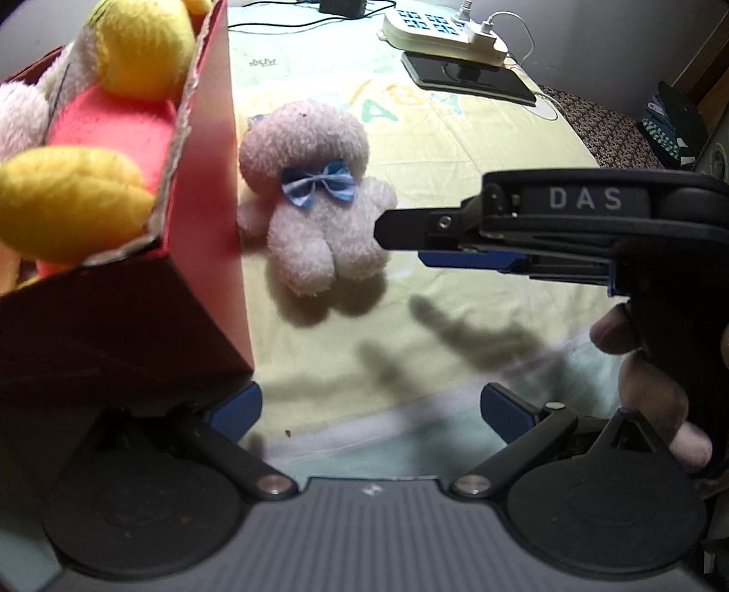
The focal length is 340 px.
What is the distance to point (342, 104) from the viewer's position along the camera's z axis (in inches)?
10.95

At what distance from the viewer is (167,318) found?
0.09 meters

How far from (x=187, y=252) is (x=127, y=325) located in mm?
34

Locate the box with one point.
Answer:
(210, 191)

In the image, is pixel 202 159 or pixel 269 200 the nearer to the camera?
pixel 202 159

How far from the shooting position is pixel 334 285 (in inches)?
8.24

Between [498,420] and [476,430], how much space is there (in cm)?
7.7

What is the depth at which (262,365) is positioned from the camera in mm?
182

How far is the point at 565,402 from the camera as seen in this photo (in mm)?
206

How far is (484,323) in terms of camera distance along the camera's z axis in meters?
0.22

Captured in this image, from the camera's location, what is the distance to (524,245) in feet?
0.31

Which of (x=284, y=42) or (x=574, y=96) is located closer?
(x=284, y=42)

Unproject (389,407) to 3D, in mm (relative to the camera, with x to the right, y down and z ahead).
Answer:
(8, 59, 187)

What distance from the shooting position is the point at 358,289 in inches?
8.30

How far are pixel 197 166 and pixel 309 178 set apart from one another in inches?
3.46

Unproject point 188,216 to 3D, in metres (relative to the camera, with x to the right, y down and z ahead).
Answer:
(-0.052, -0.024, 0.082)

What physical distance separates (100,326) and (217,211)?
71 mm

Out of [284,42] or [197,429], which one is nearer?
[197,429]
